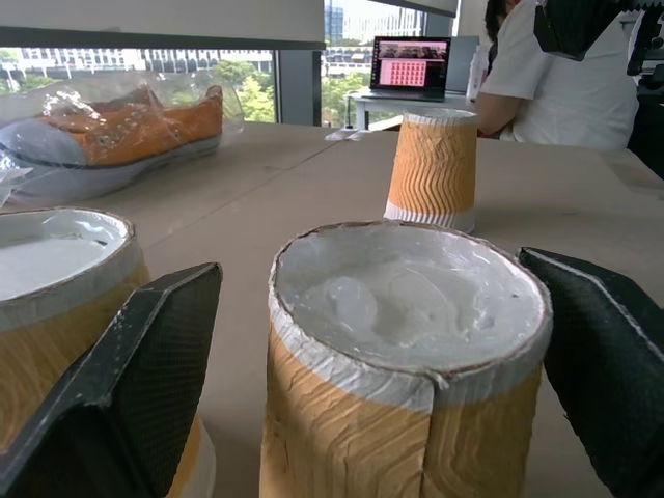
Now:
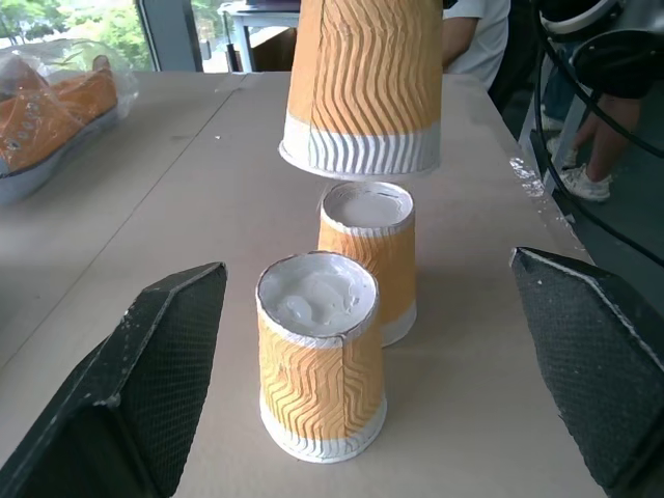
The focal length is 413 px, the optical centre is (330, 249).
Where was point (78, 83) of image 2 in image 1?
[187, 105]
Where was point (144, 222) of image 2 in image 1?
[202, 234]
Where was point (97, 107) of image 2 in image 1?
[197, 127]
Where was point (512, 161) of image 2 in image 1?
out of view
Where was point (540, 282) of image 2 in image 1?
on the gripper
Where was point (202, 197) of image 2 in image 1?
[276, 220]
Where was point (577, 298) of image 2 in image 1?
on the gripper
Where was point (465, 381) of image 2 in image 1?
out of view
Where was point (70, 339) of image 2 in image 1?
hidden
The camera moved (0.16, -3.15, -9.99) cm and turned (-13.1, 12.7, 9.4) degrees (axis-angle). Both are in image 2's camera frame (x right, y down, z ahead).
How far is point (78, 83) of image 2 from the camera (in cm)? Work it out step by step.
Same point in image 1: (187, 105)
Lens distortion: small
Corrected for the turn = (187, 105) rotated by (13.1, -12.7, -9.4) degrees = (11, 2)
Shift in y = 2 - 83 = -81 px
Pixels from centre = 2 - 249 = -247 px
Depth = (focal length * move down - pixels from centre * move ahead) / shift = (413 * (-3.15) - (-247) * (-9.99)) / (-81) = (-1300.95 - 2467.53) / (-81) = -3768.48 / (-81) = 46.5 cm
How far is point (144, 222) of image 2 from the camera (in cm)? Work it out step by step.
Same point in image 1: (202, 234)
Lens distortion: small
Corrected for the turn = (202, 234) rotated by (13.1, -12.7, -9.4) degrees = (77, 163)
Shift in x = 77 - 144 = -67 px
Pixels from centre = 77 - 330 = -253 px
Depth = (focal length * move right - pixels from centre * move ahead) / shift = (413 * 0.16 - (-253) * (-9.99)) / (-67) = (66.08 - 2527.47) / (-67) = -2461.39 / (-67) = 36.7 cm
